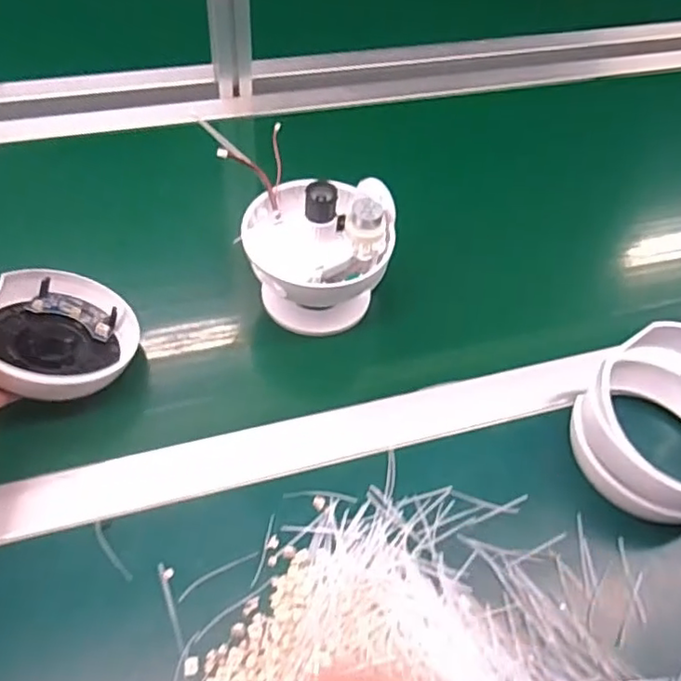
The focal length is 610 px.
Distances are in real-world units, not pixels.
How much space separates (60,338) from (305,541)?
9.62 inches

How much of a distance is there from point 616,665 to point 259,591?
0.215m

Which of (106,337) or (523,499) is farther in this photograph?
(106,337)

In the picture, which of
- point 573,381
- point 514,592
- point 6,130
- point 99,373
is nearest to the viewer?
point 514,592

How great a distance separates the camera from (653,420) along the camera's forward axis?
1.589 ft

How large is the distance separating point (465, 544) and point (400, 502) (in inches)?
1.93

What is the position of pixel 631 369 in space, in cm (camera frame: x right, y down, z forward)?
(23.7, 2.4, 50.5)

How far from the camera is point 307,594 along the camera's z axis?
370mm

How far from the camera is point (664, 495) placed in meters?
0.403

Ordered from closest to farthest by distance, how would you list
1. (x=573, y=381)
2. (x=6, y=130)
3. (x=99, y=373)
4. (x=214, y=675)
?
1. (x=214, y=675)
2. (x=99, y=373)
3. (x=573, y=381)
4. (x=6, y=130)

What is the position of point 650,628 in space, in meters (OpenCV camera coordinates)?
(0.190, 0.176, 0.383)

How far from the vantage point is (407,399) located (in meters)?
0.471

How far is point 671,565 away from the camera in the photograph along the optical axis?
0.406 metres

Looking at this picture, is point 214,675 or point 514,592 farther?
point 514,592

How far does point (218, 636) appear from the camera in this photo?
35.7 cm

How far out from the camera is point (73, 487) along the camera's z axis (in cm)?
41.2

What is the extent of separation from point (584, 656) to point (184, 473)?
0.894 ft

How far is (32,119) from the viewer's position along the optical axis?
69.9 cm

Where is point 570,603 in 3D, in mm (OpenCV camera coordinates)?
(143, 164, 387)

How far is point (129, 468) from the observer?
0.414 meters

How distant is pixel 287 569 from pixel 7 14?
1.329 m

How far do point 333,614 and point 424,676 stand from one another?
60mm

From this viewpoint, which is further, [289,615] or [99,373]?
[99,373]
